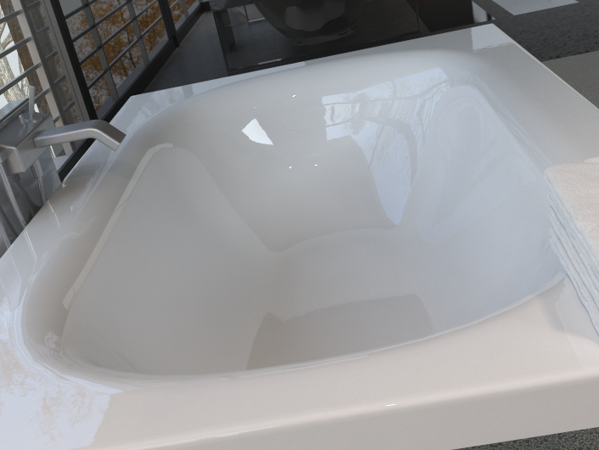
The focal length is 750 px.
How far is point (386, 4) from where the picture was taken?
374 cm

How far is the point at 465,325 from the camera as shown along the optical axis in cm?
104

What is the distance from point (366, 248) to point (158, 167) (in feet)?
2.22

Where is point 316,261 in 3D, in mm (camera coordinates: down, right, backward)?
(111, 54, -2325)

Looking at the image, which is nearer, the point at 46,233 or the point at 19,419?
the point at 19,419

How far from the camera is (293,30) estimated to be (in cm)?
380

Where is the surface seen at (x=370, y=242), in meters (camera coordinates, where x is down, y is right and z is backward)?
(0.05, 0.22, -2.36)

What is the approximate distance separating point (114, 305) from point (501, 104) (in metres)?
1.06

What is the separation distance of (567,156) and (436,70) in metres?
0.97

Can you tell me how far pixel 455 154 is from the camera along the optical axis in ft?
7.32

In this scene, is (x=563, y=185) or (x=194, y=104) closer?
(x=563, y=185)

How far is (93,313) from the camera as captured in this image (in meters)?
1.50

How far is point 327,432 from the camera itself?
929 millimetres

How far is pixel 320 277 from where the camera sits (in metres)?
2.23

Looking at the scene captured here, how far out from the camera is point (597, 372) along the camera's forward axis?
2.92 ft

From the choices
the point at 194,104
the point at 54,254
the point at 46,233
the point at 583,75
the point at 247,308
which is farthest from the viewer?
the point at 583,75

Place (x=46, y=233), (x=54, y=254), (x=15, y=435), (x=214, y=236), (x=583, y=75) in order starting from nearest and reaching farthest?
(x=15, y=435) < (x=54, y=254) < (x=46, y=233) < (x=214, y=236) < (x=583, y=75)

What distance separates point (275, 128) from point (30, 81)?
14.9 ft

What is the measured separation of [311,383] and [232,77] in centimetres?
187

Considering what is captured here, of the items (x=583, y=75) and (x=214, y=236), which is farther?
(x=583, y=75)

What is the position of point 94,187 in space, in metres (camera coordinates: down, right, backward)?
(-0.09, -0.51, -1.89)

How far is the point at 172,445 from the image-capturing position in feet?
3.08

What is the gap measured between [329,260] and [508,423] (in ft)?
4.63
